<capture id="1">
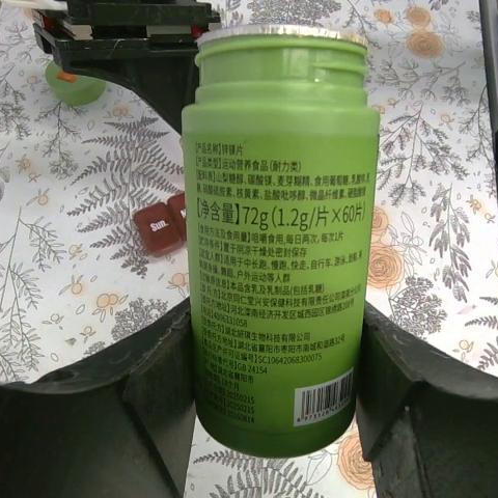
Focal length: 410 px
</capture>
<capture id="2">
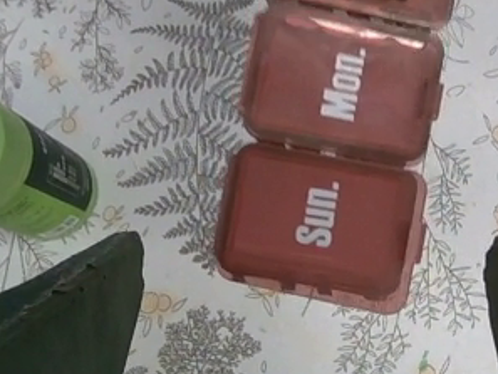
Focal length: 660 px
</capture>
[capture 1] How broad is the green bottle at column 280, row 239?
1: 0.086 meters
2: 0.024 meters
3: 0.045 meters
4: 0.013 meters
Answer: 3: 0.045 meters
